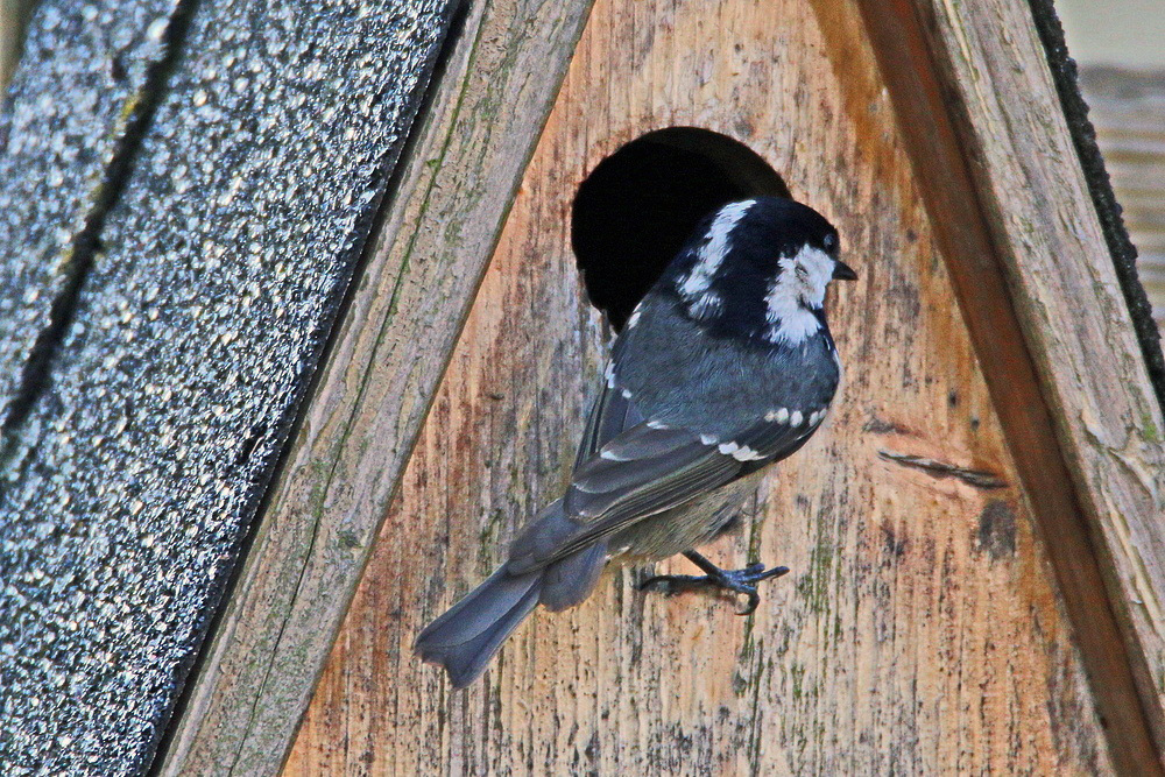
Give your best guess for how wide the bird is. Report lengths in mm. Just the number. 40
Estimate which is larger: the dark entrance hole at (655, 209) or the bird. bird
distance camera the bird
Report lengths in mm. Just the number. 308
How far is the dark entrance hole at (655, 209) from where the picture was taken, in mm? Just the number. 404
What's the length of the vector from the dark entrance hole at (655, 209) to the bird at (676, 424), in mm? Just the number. 105
